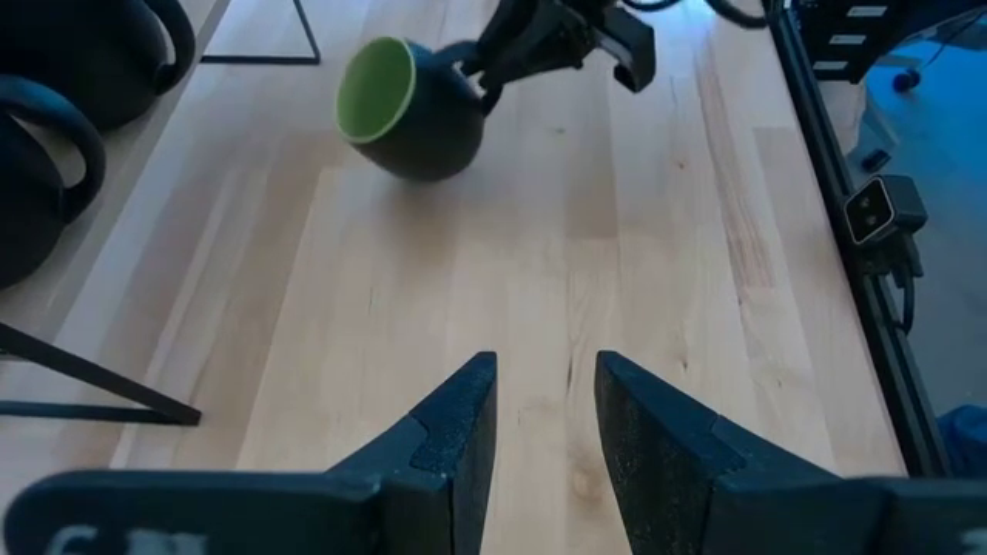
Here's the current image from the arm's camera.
Would you mind estimating how wide the black mug seen at <412, 110> is?
Answer: 117 millimetres
Work out how far the mug handle seen at <460, 53> is from the camera's viewpoint.
Answer: 374 millimetres
I'd like the distance from the camera to the black mug seen at <412, 110>.
Answer: 351 millimetres
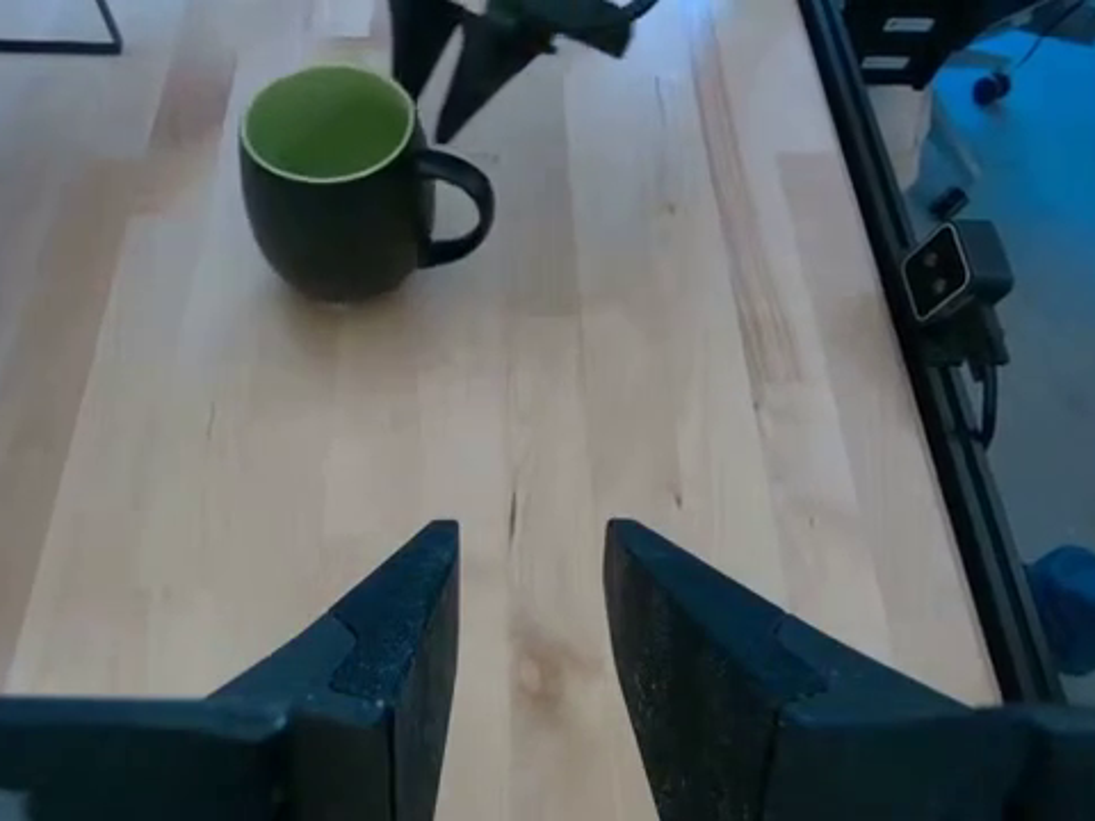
Would you mind estimating how wide the dark mug seen at <329, 217> is?
Answer: 95 millimetres
Work out how far the mug handle seen at <441, 167> is from the camera's viewpoint.
Answer: 372 millimetres
I'd like the distance from the camera to the dark mug seen at <329, 217>.
Answer: 357 millimetres
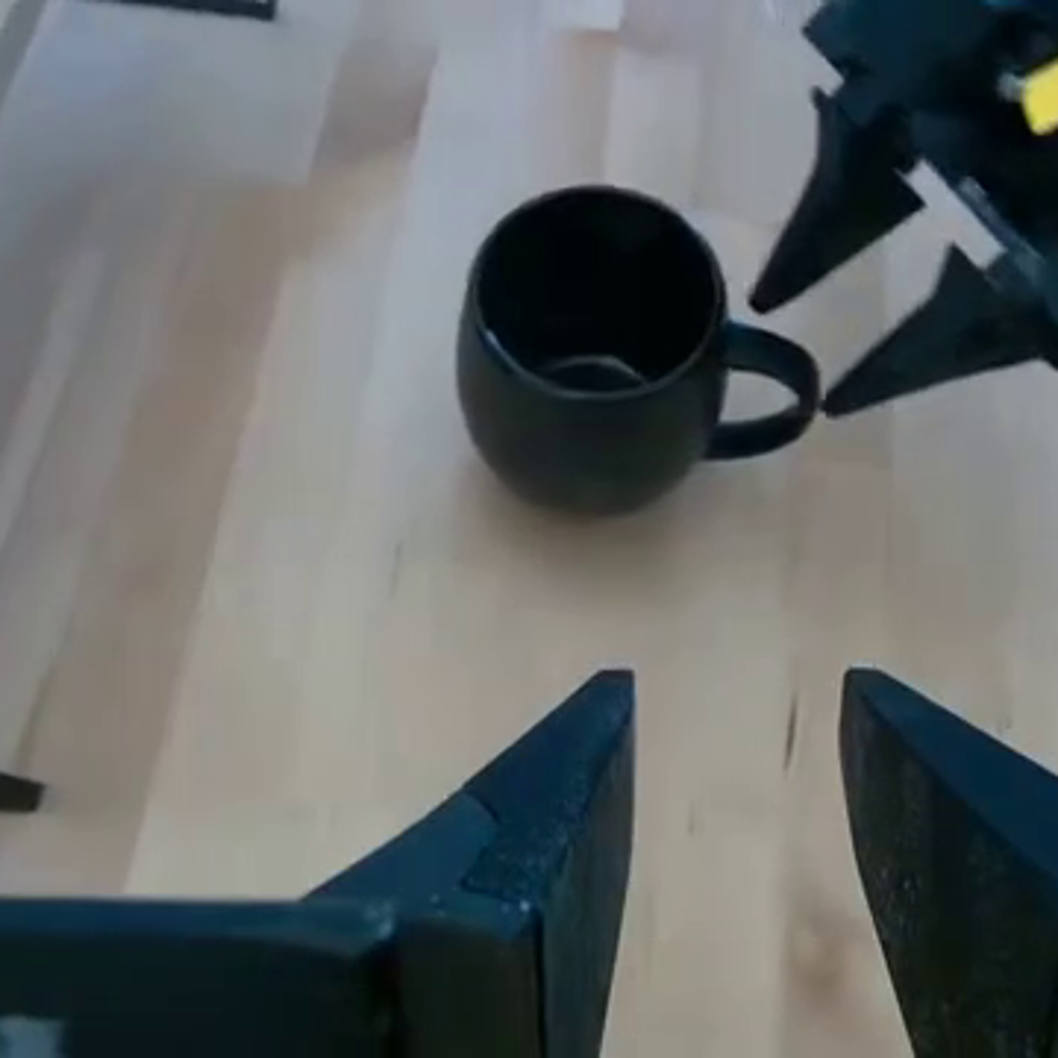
Work out how far the handle seen at <759, 354> is from the camera's viewpoint.
Answer: 344 millimetres
I'd like the distance from the camera to the black mug seen at <601, 351>.
Answer: 384 millimetres
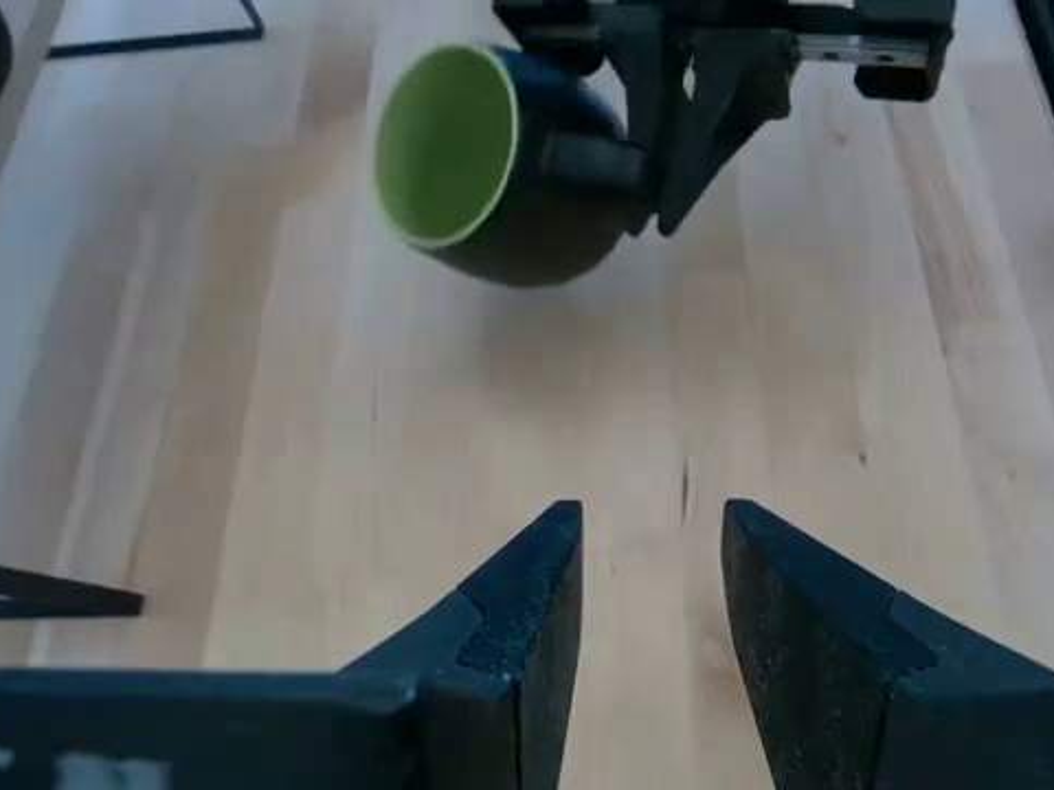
Work out how far the dark mug seen at <512, 176> is from the camera's viewpoint.
Answer: 261 millimetres
